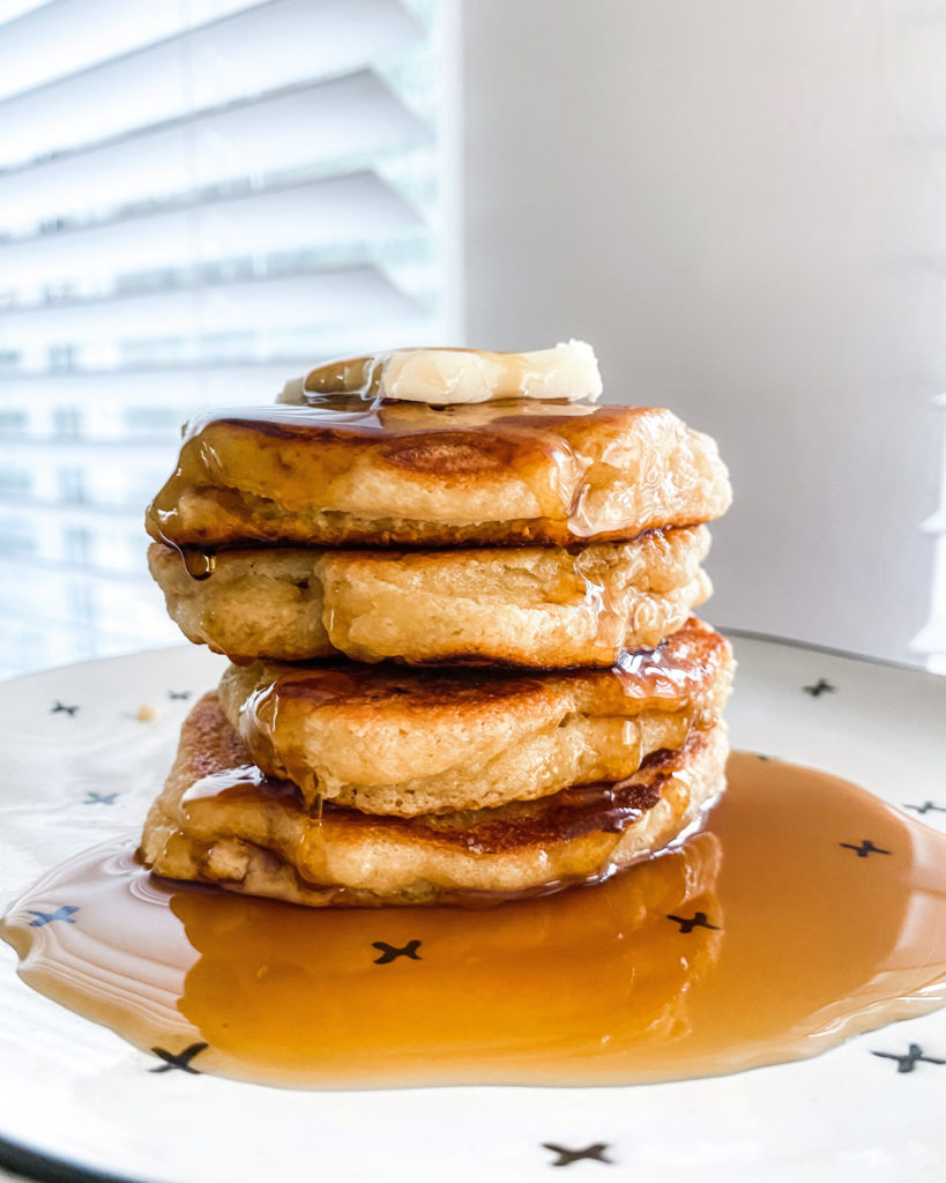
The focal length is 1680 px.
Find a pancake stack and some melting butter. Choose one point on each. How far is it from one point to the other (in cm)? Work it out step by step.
Pancake stack: at (440, 635), depth: about 25.8 cm
Melting butter: at (456, 377), depth: about 27.8 cm
Gap across the image: about 4.2 cm
Depth gap = 27.8 - 25.8 = 2.0 cm
Distance = sqrt(gap across the image^2 + depth gap^2) = sqrt(4.2^2 + 2.0^2) = 4.7 cm
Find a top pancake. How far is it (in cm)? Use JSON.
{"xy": [436, 477], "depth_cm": 25.4}
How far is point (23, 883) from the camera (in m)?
0.266
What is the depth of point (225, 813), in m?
0.269
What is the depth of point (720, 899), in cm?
26.6
